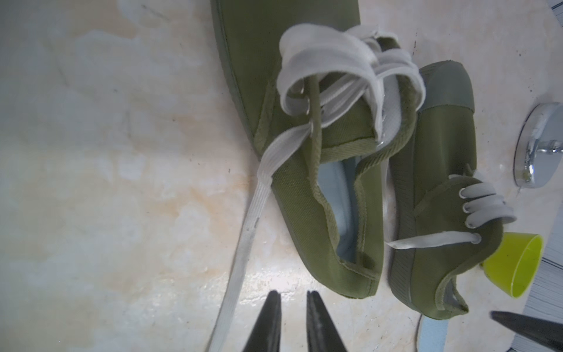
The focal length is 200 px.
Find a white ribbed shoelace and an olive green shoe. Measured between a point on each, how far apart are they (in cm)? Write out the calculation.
White ribbed shoelace: at (368, 62), depth ≈ 8.6 cm
Olive green shoe: at (452, 211), depth ≈ 17.1 cm
Difference in the image plane ≈ 13.1 cm
Depth difference = 17.1 - 8.6 = 8.5 cm
Distance = √(difference in the image plane² + depth difference²) = √(13.1² + 8.5²) = 15.6 cm
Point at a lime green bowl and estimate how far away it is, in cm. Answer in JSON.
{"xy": [511, 267], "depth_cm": 31.8}
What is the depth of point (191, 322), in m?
0.157
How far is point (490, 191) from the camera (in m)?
0.157
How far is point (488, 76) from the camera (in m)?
0.270
